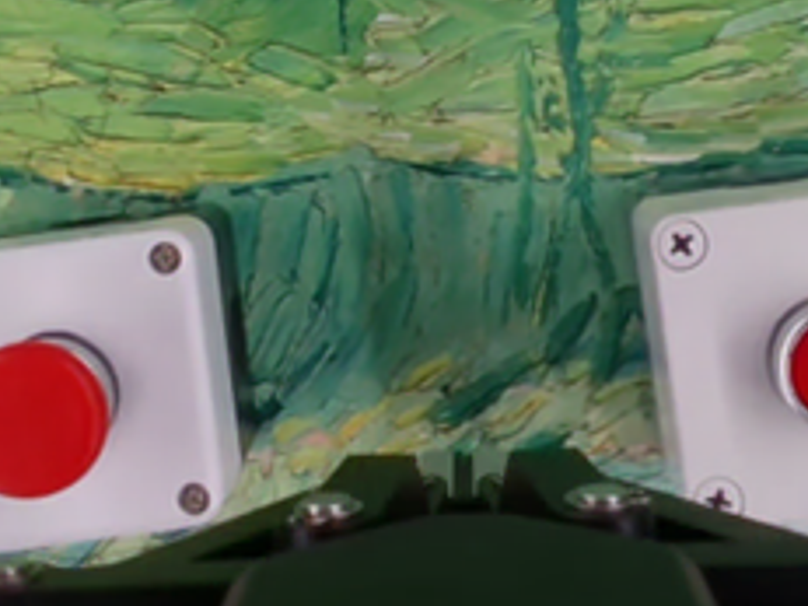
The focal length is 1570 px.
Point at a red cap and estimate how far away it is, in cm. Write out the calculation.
Position in the image: (29, 408)
Edge pixels: (29, 341), (29, 495)
Apparent span = 495 - 341 = 154 px
Real span ~ 3.4 cm
Distance from the camera = focal length * real span / apparent span = 1570 * 3.4 / 154 = 34.7 cm
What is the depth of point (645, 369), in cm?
44.4
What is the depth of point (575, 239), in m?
0.444
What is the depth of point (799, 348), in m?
0.350
